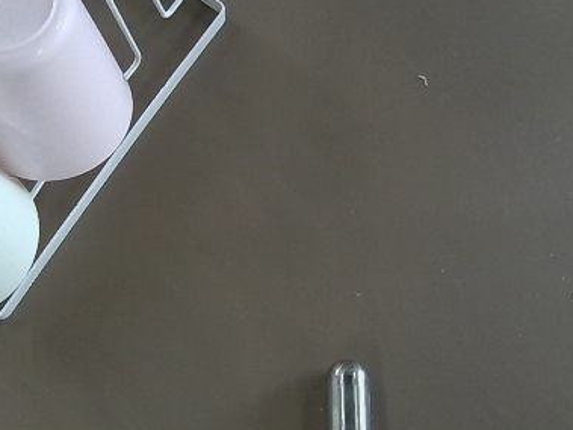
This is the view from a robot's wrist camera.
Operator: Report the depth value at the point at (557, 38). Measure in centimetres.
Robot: 45 cm
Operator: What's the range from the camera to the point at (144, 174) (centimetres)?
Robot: 42 cm
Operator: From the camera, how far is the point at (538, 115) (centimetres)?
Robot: 44 cm
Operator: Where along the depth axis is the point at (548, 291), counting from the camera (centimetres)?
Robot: 42 cm
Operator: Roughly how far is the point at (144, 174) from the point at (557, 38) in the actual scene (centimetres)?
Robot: 27 cm
